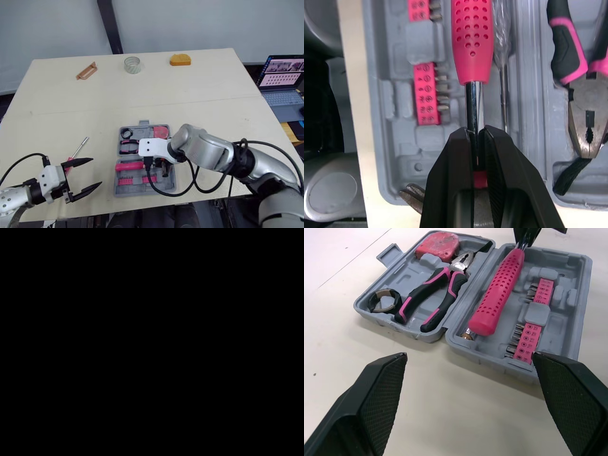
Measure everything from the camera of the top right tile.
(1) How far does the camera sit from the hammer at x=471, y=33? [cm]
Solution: 9.8
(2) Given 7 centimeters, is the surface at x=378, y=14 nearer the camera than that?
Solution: no
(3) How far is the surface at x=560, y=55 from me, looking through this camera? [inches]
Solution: 5.1
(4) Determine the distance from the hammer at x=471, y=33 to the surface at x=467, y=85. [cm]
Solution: 2.8
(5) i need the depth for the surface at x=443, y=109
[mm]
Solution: 143
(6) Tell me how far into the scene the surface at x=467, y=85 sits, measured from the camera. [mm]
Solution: 98
